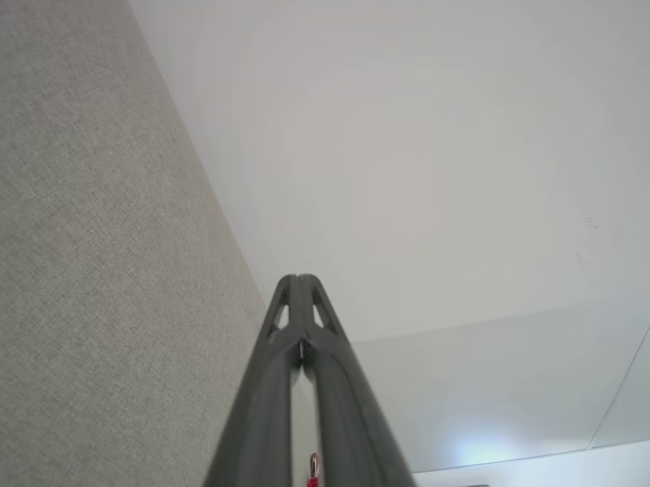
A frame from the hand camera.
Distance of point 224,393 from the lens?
Approximately 30 cm

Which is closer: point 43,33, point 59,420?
Point 59,420

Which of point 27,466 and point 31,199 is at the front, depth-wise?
Point 27,466

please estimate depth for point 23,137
Approximately 15 cm

